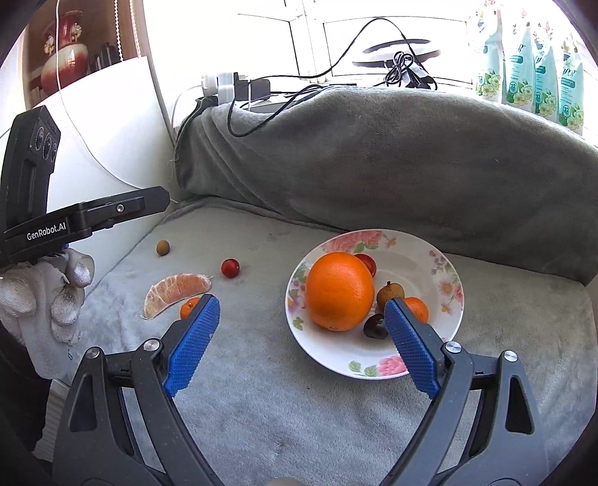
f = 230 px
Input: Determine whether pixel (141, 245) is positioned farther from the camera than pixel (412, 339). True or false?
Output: true
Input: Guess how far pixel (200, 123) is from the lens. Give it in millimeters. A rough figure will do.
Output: Estimated at 355 millimetres.
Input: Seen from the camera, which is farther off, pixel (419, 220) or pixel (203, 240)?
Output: Pixel (203, 240).
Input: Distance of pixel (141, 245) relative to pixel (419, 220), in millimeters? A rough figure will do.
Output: The distance is about 509 millimetres.
